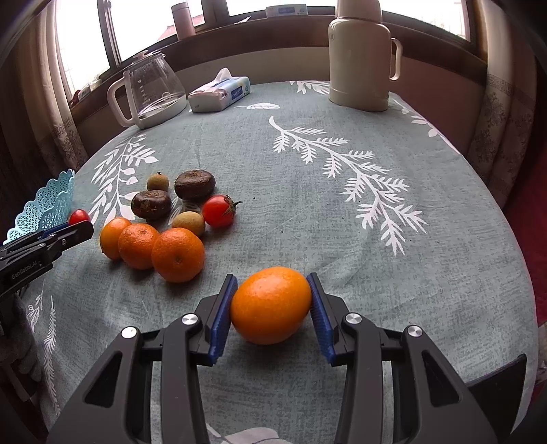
<question>Could a parallel gripper set to 0.04 m close around the small tomato located at (218, 211)?</question>
<answer>Yep.</answer>
<question>Give me the range from the camera to the small tomato located at (218, 211). Roughly is fine.</question>
<answer>Approximately 0.17 m.</answer>
<question>How far is the orange located at (271, 304) away from the small tomato located at (218, 211)? Roughly is fine.</question>
<answer>Approximately 0.10 m.</answer>
